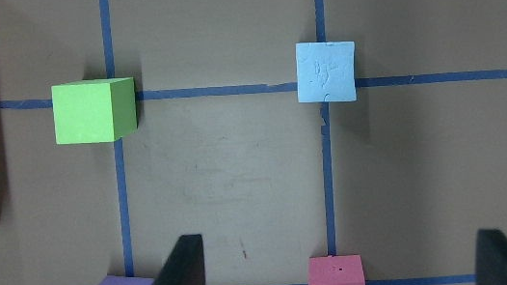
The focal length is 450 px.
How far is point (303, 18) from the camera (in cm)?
49.9
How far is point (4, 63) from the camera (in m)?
0.51
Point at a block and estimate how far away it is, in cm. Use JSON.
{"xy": [93, 110], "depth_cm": 45.0}
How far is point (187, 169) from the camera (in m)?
0.52
